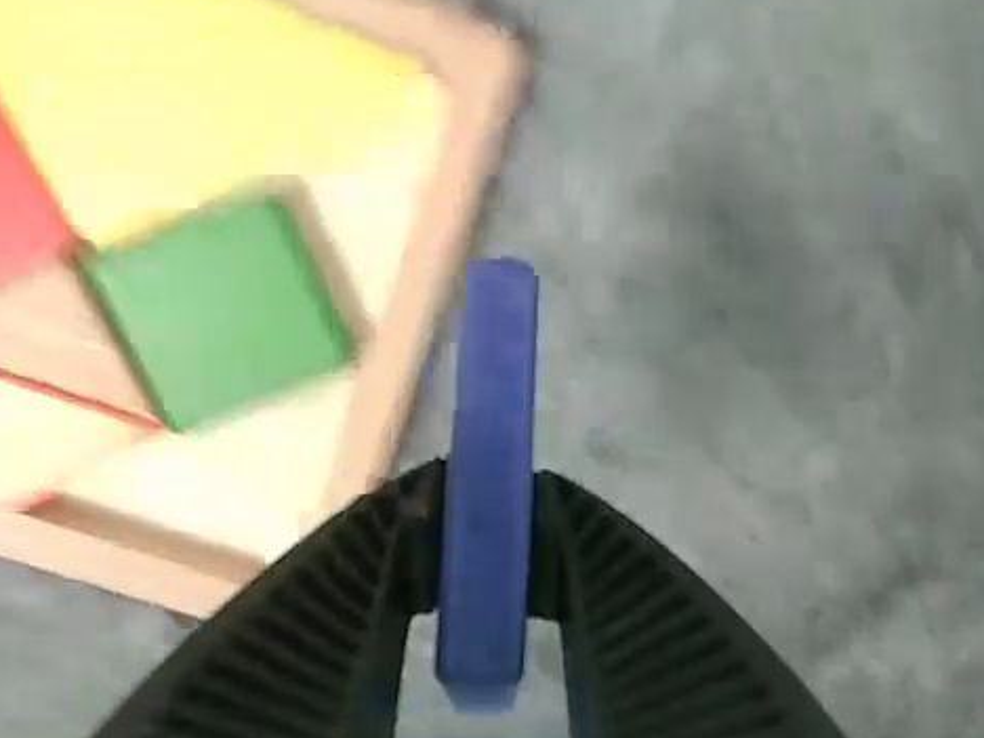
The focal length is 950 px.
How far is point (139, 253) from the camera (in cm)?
17.0
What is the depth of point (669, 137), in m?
0.181
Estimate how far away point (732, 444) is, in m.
0.193
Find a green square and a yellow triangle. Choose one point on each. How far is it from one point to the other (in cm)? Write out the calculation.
Green square: at (219, 305), depth: about 17.2 cm
Yellow triangle: at (162, 89), depth: about 16.6 cm
Offset across the image: about 3.8 cm
Depth offset = 17.2 - 16.6 = 0.6 cm
Total distance = sqrt(offset across the image^2 + depth offset^2) = sqrt(3.8^2 + 0.6^2) = 3.8 cm
